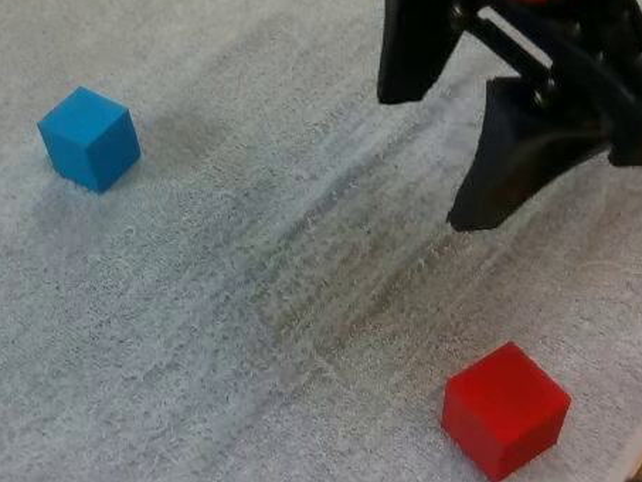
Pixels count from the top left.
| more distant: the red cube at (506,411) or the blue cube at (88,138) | the blue cube |
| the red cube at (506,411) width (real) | 2 inches |
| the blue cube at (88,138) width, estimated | 2 inches |
